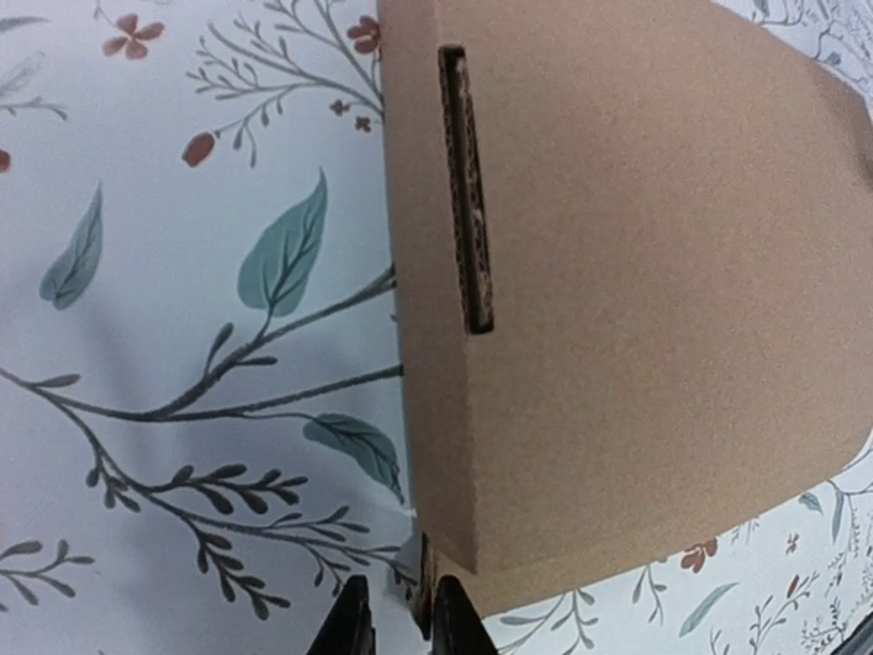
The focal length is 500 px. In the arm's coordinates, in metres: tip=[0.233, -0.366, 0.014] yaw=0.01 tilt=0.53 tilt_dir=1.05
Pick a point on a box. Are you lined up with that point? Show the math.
Box: at (631, 196)
Going straight down, the gripper lands at: (388, 575)
Offset right in the image ≈ 0.038 m
Offset up in the image ≈ 0.081 m
Image right, in the arm's axes = (cos(yaw), sin(yaw)) = (cos(0.01), sin(0.01)) = (1.000, 0.010)
Image up, in the arm's axes = (-sin(yaw), cos(yaw)) = (-0.010, 1.000)
Move = offset right × image right + offset up × image up = 0.038 × (1.000, 0.010) + 0.081 × (-0.010, 1.000) = (0.037, 0.081) m
Target = tip + move = (0.233, -0.366) + (0.037, 0.081) = (0.270, -0.285) m
Length of the move = √(0.037² + 0.081²) = 0.089 m
Lined up (within 0.02 m)? 0.089 ≥ 0.02, so no
